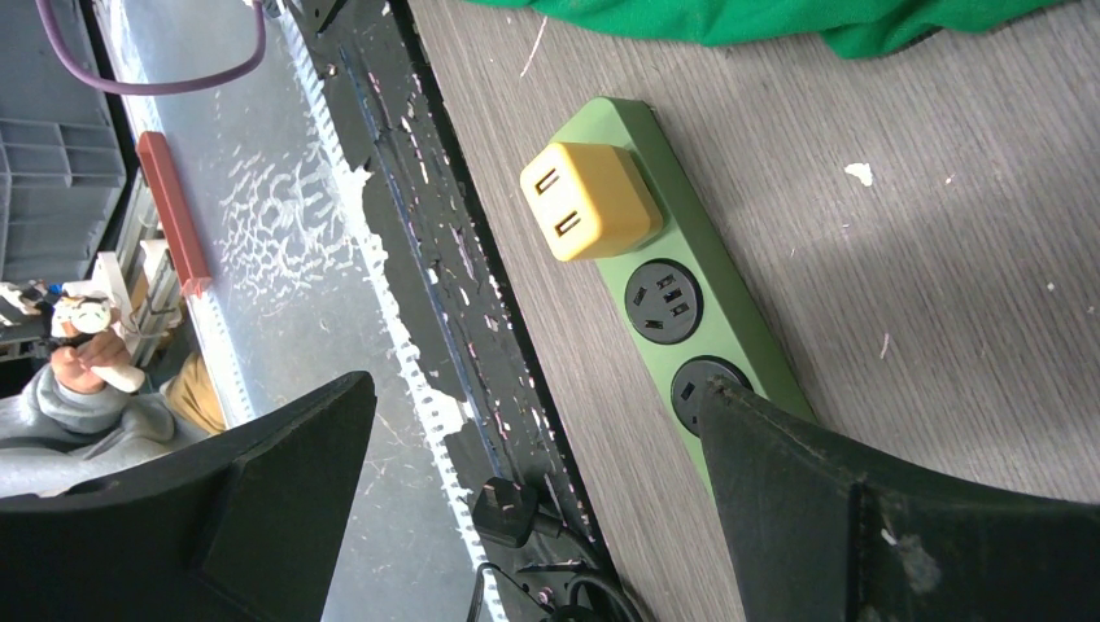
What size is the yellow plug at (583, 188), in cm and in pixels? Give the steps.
Physical size ≈ 4.6 cm
Edge pixels: (561, 143), (617, 254)
Size in pixels = √((617 - 561)² + (254 - 143)²) = 124 px
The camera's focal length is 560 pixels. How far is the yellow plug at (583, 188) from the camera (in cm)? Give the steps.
Depth = focal length × physical size / size in pixels = 560 × 4.6 / 124 = 20.8 cm
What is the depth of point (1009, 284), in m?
0.180
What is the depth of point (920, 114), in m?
0.188
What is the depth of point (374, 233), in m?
0.418
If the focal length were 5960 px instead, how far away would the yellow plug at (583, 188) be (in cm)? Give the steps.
Depth = focal length × physical size / size in pixels = 5960 × 4.6 / 124 = 221.1 cm
